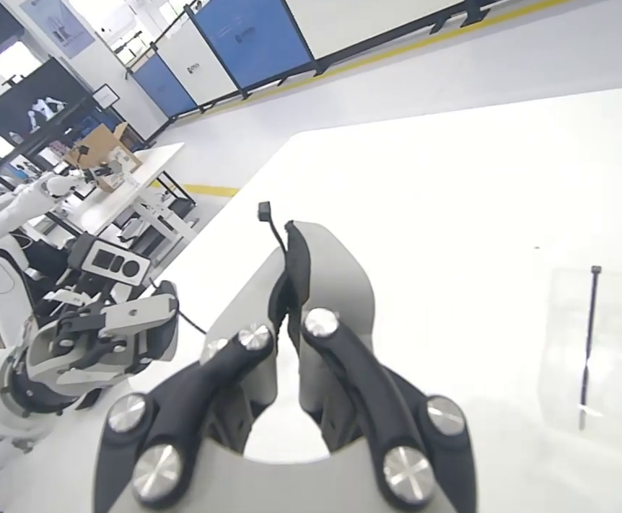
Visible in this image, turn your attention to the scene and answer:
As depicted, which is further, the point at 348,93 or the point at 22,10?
the point at 22,10

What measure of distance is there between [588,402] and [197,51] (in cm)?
397.2

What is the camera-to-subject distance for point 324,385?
0.285 ft

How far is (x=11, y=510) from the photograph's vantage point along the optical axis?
1428 mm

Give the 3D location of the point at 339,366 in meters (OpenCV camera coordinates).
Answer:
(0.007, 0.026, 0.079)

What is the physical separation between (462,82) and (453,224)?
151.2cm

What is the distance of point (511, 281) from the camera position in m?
0.28

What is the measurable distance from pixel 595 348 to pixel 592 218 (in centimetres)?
11.8

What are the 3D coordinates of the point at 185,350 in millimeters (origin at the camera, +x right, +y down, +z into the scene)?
(-176, 130, 455)

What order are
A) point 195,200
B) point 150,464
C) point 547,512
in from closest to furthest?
point 150,464 → point 547,512 → point 195,200

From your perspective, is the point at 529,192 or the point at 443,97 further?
the point at 443,97

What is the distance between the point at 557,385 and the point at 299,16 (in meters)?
2.79

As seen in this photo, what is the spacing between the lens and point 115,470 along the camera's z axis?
63 millimetres

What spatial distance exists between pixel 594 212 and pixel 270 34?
2969 mm

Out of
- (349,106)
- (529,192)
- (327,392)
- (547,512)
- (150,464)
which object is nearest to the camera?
(150,464)

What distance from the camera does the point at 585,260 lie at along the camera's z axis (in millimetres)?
256

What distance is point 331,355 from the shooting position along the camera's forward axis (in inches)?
3.17

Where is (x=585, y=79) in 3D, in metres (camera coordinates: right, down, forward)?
(0.972, -0.627, 1.110)

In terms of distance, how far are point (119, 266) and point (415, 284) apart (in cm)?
29.3

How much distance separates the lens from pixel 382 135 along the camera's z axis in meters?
0.51

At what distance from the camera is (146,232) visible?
2263mm

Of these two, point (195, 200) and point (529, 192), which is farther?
point (195, 200)

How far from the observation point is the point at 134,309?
231 millimetres
